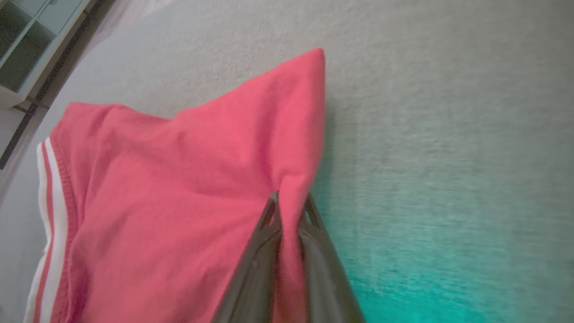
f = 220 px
- the point at (458, 124) camera depth (inches): 3.5
- the point at (146, 262) camera depth (inches): 4.4
- the point at (420, 152) camera depth (inches): 3.7
- the point at (498, 96) camera depth (inches): 3.4
